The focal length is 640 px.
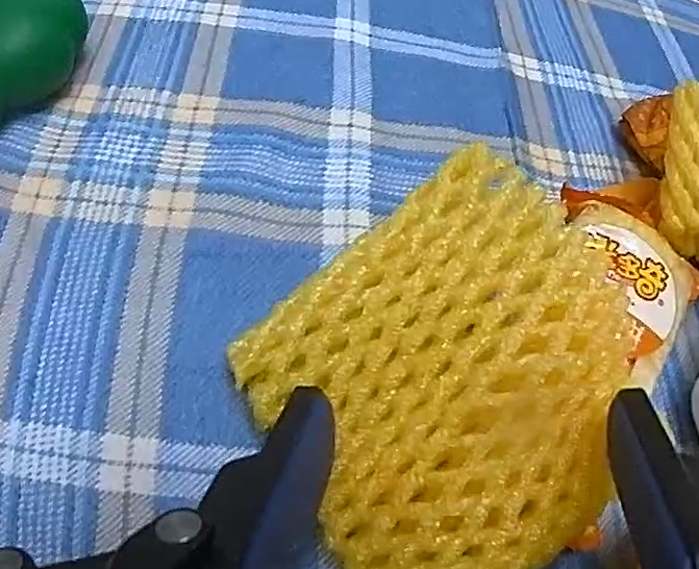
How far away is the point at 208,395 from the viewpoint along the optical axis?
142 mm

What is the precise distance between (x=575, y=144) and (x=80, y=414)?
17.5cm

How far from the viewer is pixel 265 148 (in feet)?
0.593

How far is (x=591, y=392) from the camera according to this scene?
0.404ft

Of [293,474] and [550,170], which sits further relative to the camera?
[550,170]

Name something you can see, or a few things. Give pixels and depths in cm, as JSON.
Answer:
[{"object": "blue plaid tablecloth", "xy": [72, 279], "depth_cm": 14.9}]

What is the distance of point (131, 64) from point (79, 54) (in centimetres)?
1.9

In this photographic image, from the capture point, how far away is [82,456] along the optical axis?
129 mm

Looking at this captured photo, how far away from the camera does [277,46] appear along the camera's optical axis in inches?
8.04

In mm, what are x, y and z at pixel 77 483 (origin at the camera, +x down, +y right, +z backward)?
(43, -60, -126)

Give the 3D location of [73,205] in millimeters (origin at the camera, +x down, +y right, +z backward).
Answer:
(-19, -75, -159)

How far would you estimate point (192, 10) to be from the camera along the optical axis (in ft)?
0.677

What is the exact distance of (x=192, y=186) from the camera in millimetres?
169

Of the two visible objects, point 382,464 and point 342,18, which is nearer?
point 382,464

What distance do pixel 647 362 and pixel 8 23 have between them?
0.643 feet

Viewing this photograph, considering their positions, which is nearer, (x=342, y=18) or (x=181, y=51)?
(x=181, y=51)

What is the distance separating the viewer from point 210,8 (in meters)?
0.209

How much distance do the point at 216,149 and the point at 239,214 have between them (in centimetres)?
2.3
